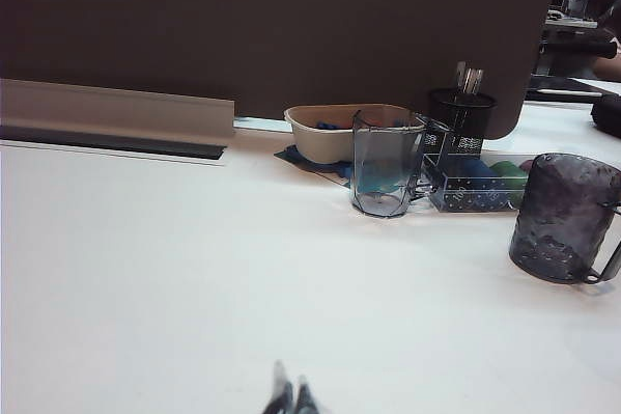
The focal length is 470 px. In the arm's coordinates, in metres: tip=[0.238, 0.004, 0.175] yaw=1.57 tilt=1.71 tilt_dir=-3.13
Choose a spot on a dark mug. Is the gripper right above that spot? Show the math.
Dark mug: pixel (566, 221)
Spot straight below the gripper: below the image
Error right in the image ~ 0.204 m
Error up in the image ~ 0.295 m
Image right, in the arm's axes = (cos(yaw), sin(yaw)) = (cos(1.57), sin(1.57)) = (0.001, 1.000)
Image up, in the arm's axes = (-sin(yaw), cos(yaw)) = (-1.000, 0.001)
Move = error right * image right + error up * image up = 0.204 * (0.001, 1.000) + 0.295 * (-1.000, 0.001) = (-0.295, 0.204) m
New position = tip + move = (0.238, 0.004) + (-0.295, 0.204) = (-0.057, 0.208) m
Distance to move = sqrt((-0.295)**2 + 0.204**2) = 0.359 m
Lined up (within 0.02 m)? 0.359 >= 0.02, so no
